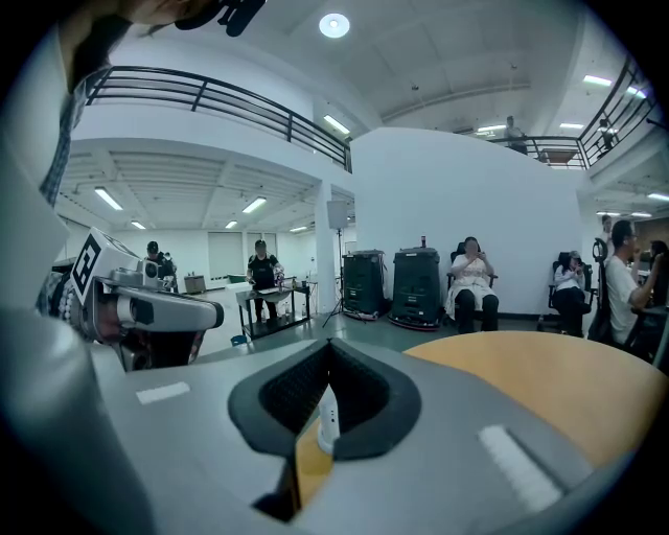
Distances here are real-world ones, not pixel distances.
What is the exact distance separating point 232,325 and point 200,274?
3210mm

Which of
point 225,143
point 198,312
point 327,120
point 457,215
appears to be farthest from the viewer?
point 327,120

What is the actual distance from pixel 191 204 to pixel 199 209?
1.092ft

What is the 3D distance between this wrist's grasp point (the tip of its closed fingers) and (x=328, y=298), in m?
2.368

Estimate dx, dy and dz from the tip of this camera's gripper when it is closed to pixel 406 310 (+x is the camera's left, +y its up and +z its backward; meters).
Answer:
(-0.874, -0.531, -1.677)

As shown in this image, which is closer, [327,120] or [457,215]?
[457,215]

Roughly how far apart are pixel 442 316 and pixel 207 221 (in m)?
5.453

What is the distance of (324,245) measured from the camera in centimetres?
236.5

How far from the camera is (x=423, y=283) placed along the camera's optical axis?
1673mm

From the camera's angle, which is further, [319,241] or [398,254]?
[319,241]

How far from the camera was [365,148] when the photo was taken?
8.285ft

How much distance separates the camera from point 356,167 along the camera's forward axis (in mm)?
2672

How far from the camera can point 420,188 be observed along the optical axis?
2005 millimetres

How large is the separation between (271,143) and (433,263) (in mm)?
2448

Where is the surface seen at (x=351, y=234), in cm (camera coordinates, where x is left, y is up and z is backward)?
(-41.8, 71.0, -386.9)

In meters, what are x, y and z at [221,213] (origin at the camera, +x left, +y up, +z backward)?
(2.840, 1.234, -3.345)

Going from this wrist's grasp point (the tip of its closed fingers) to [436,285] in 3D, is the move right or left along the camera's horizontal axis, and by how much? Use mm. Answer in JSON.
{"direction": "right", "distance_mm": 1204}

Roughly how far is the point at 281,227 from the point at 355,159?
105.28 inches

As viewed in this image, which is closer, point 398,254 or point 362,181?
point 398,254

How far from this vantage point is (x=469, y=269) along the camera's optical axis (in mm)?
1461

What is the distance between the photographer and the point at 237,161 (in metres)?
1.522

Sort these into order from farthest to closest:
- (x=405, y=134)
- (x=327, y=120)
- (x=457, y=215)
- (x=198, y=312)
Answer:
(x=327, y=120) → (x=405, y=134) → (x=457, y=215) → (x=198, y=312)

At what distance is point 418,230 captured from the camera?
206.7cm

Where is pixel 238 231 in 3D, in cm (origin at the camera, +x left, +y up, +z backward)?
(299.2, 98.6, -442.6)

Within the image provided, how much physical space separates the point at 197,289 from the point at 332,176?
200.38 inches

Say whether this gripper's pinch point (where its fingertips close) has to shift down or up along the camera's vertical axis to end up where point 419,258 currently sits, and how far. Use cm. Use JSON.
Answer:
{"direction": "up", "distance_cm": 10.4}

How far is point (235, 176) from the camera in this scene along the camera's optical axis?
204.4 centimetres
